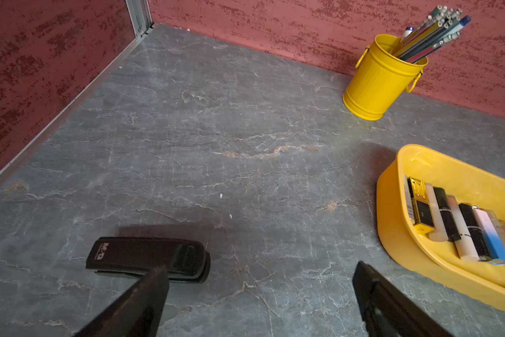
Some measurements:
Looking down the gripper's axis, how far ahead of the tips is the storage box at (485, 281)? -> 0.060 meters
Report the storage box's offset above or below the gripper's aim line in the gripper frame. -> 0.093 meters down
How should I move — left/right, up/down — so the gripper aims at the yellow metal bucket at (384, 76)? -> 0.215 meters right; 0.062 meters up
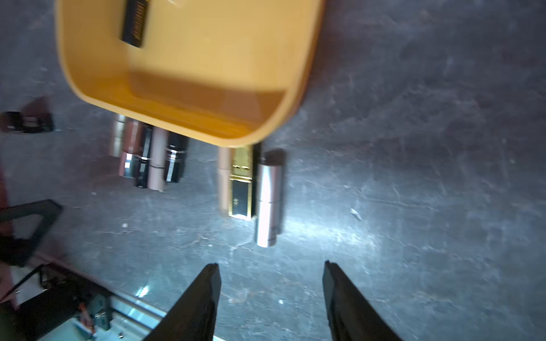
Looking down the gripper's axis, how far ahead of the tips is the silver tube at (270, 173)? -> 0.092 meters
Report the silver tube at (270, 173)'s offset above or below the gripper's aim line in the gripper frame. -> 0.004 meters up
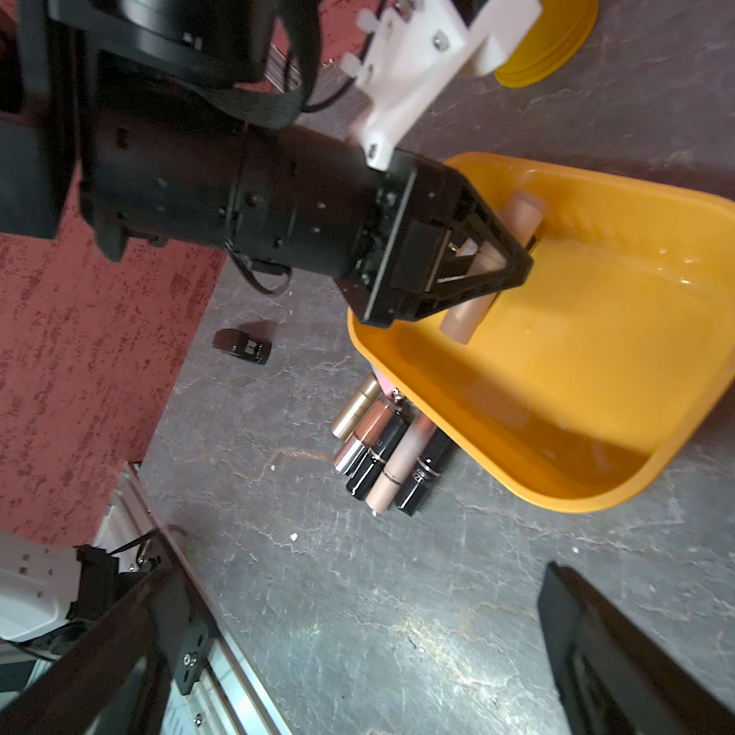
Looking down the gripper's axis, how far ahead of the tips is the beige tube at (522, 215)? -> 0.177 meters
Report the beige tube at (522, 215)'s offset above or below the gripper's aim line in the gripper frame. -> 0.052 meters up
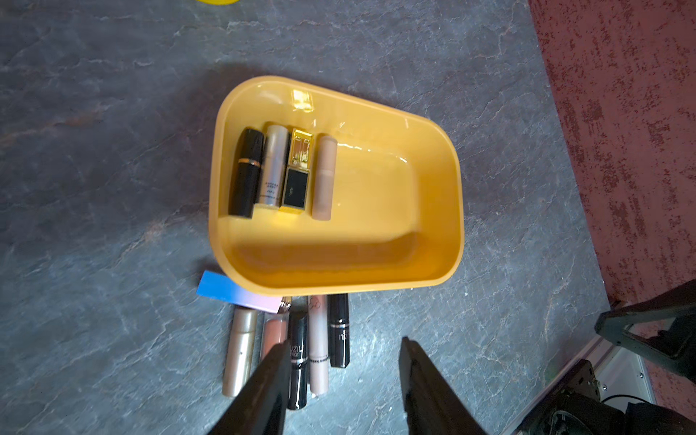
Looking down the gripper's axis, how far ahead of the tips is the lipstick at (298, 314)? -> 0.107 meters
